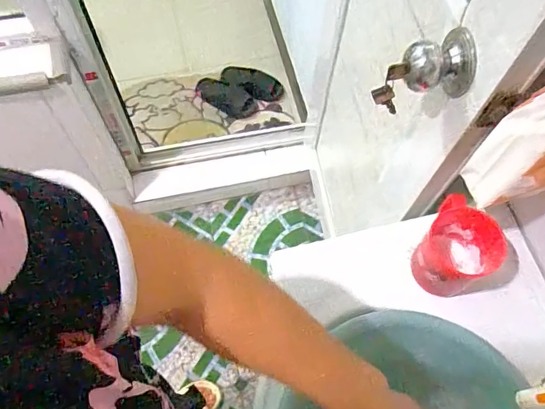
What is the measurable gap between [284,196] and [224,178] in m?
0.208

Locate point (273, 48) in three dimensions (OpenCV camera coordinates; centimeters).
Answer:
(0.3, -57.6, 168.6)

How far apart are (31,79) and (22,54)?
73mm

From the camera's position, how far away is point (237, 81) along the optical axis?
5.570 feet

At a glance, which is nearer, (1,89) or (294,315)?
(294,315)

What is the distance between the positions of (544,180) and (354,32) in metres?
0.915

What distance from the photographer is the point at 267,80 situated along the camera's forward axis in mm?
1688

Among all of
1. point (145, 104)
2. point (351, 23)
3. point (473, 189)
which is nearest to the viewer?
point (473, 189)

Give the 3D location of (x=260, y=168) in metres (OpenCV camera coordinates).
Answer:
(-0.038, -0.113, 1.424)

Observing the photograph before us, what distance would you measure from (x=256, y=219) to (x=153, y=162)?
36.6 centimetres

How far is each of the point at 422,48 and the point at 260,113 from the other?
1.210m

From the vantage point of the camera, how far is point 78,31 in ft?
3.124

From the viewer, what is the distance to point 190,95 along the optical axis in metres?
1.689

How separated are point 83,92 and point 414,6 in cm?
83.7

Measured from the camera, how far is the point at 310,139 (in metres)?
1.408

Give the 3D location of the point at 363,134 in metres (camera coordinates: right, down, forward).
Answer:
(0.271, -0.207, 1.363)

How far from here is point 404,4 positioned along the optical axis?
1.175 metres

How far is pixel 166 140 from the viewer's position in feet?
5.464

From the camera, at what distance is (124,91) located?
5.499 ft

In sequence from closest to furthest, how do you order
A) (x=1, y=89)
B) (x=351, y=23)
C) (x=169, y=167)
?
(x=1, y=89) < (x=351, y=23) < (x=169, y=167)

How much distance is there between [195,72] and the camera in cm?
173.2

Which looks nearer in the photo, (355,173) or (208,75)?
(355,173)

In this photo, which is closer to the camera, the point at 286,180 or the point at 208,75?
the point at 286,180
